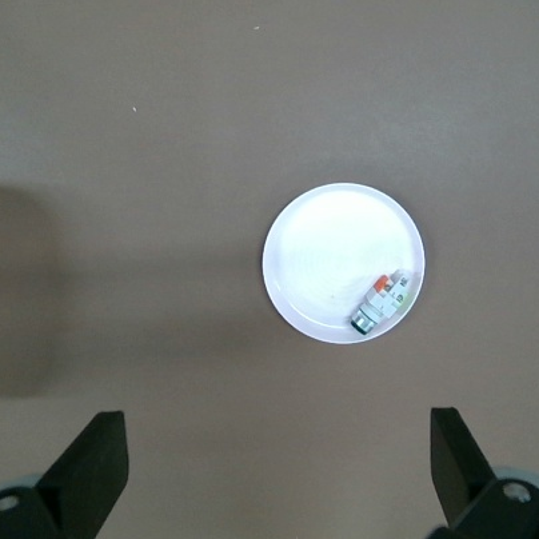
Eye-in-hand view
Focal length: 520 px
Does moving the gripper forward 0.86 m result in the fingertips stopping short of the whitish-grey component? No.
Camera stays still; the whitish-grey component moves. Right or left to be horizontally centred? Left.
Is the gripper located right or left of the pink-white plate at <323, 258> in the camera view? Left.
